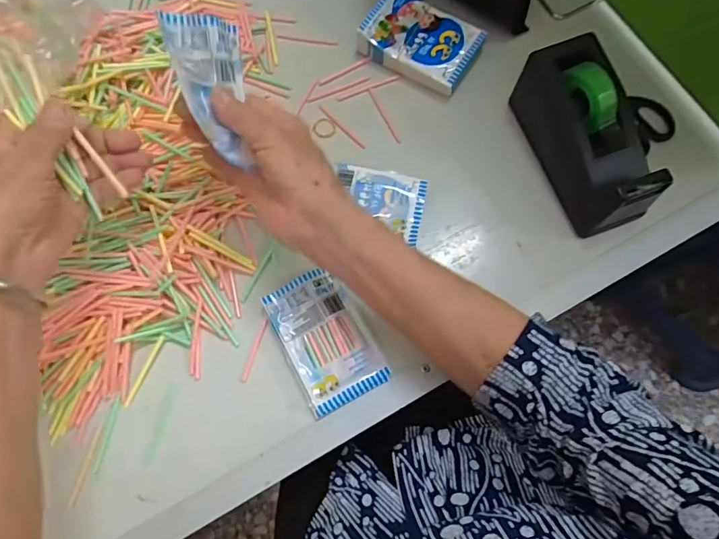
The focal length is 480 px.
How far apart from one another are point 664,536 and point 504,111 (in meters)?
0.354

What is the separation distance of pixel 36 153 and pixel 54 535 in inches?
11.38

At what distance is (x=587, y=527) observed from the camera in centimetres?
28.0

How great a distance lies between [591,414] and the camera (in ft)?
0.926

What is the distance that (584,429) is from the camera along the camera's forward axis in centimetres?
28.5

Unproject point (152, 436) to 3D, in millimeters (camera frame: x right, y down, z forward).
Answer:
(-170, 137, 393)

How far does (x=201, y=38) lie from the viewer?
327mm

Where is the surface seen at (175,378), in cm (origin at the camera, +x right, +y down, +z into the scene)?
(-15.4, 9.2, 40.1)

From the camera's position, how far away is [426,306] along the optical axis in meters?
0.311

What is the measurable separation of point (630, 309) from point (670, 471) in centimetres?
90.4

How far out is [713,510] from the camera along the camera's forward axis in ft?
0.708

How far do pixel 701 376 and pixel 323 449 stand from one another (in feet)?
3.408

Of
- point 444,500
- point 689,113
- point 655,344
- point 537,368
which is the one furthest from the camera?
point 655,344

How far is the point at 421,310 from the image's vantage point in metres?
0.314

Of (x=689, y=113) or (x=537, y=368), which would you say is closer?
(x=537, y=368)

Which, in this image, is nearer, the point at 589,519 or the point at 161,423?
the point at 589,519

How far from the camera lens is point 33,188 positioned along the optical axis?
273mm

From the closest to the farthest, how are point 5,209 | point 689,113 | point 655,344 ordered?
point 5,209, point 689,113, point 655,344

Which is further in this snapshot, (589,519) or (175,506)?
(175,506)

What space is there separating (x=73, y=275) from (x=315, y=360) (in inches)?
8.14

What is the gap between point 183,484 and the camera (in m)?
0.382

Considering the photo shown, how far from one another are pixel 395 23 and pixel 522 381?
0.348 meters

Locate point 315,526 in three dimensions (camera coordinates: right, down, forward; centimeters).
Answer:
(-3.9, 23.1, 42.8)
